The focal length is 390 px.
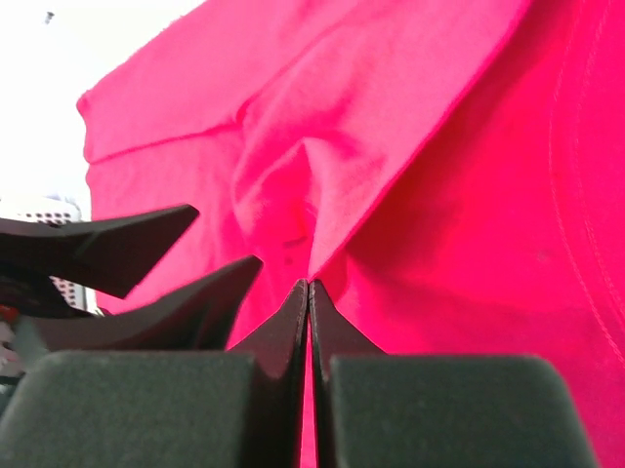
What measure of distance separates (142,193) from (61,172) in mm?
429

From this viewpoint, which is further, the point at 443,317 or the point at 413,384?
the point at 443,317

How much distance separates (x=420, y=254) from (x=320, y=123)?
9.1 cm

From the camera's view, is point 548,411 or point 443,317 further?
point 443,317

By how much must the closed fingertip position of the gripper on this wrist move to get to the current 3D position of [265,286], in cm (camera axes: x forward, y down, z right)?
(12.2, 1.5, -3.2)

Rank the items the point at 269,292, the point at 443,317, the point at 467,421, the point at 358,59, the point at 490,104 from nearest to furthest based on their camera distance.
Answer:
the point at 467,421 < the point at 490,104 < the point at 443,317 < the point at 358,59 < the point at 269,292

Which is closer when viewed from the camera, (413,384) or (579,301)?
(413,384)

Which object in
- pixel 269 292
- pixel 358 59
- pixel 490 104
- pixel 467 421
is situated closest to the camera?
pixel 467 421

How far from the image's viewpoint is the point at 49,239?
202 mm

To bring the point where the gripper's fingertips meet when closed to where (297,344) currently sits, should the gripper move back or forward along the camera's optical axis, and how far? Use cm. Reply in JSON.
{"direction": "back", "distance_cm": 6.5}

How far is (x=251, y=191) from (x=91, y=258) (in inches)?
4.02

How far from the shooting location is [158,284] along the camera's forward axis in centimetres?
40.2

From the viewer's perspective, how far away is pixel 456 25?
0.514 ft

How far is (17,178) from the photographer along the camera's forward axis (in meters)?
0.758

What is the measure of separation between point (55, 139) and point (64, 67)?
0.494 ft

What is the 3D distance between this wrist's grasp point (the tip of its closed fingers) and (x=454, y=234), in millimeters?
70

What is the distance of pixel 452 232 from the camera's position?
0.168m

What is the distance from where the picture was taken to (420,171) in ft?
0.581

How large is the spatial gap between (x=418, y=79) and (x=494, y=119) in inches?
1.53

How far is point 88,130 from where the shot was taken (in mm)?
556

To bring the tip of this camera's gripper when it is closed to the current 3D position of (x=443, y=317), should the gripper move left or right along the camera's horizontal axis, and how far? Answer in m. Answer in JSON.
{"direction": "right", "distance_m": 0.061}

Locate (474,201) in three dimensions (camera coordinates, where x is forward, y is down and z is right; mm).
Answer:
(160, -16, 68)

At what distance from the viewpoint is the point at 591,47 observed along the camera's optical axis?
0.423 feet

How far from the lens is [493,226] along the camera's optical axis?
0.156m

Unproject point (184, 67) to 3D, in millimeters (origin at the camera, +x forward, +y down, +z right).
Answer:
(333, -150, -113)

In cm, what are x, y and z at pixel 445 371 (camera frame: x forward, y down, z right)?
(3.3, 1.1, 1.1)

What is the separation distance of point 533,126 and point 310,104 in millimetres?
119
